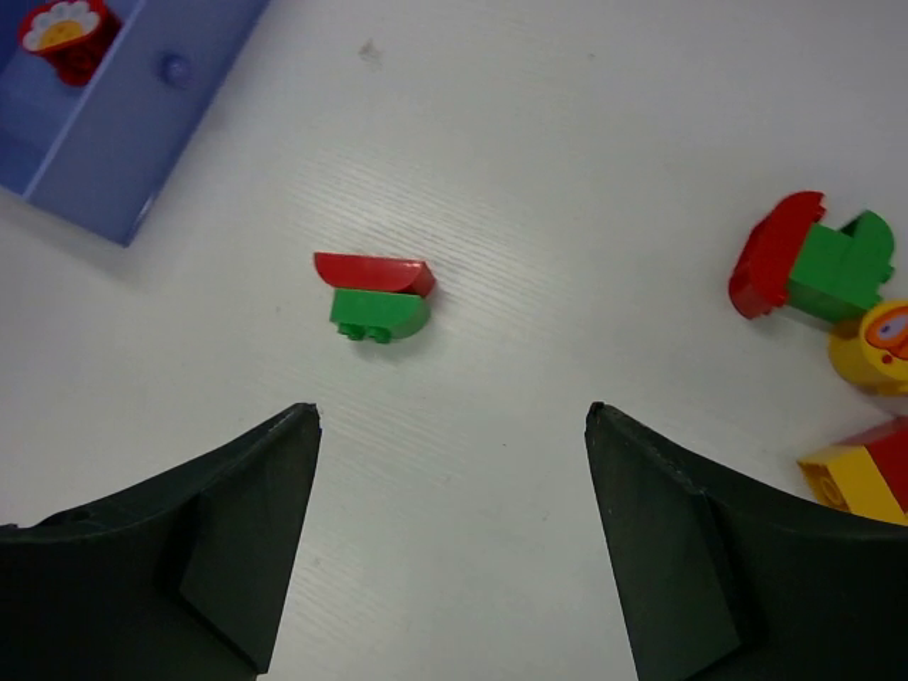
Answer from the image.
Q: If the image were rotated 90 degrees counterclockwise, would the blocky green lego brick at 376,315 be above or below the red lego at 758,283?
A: below
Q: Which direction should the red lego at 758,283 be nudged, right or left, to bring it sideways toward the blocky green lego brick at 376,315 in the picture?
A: left
